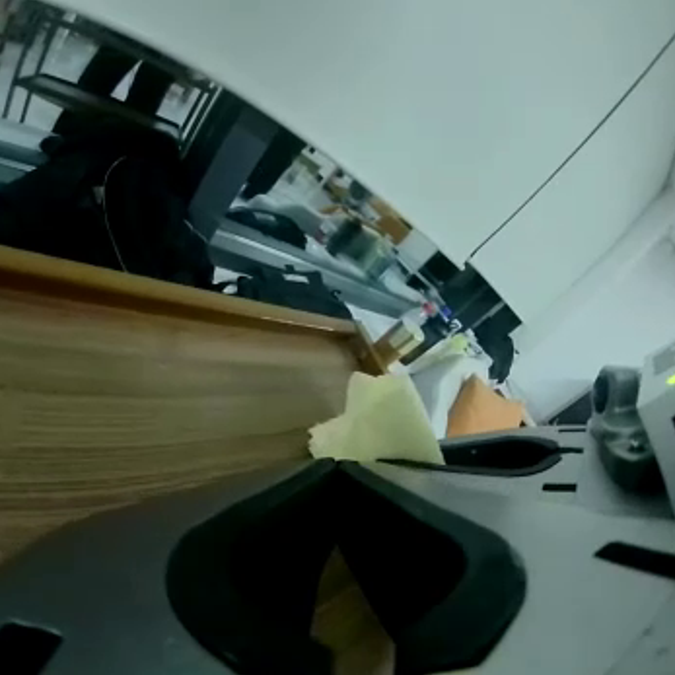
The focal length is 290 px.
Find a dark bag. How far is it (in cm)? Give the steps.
Location: (290, 288)
Opposite edges: (243, 277), (336, 297)
Size in pixels = √((336 - 243)² + (297 - 277)²) = 95 px
Actual size ≈ 24.8 cm
Distance from the camera = focal length × actual size / size in pixels = 290 × 24.8 / 95 = 75.7 cm
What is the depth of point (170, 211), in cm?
43.9
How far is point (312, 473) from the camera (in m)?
0.095
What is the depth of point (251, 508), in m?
0.067
